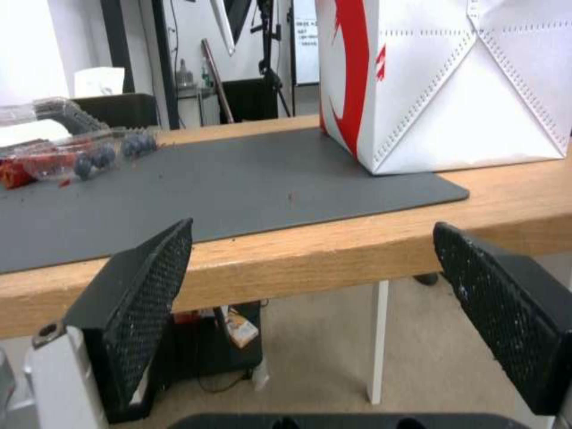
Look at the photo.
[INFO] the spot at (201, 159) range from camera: 419mm
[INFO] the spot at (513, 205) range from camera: 196mm
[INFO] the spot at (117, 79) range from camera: 694mm
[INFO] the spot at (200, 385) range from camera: 1128mm
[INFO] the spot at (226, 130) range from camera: 686mm
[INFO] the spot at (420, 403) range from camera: 1003mm
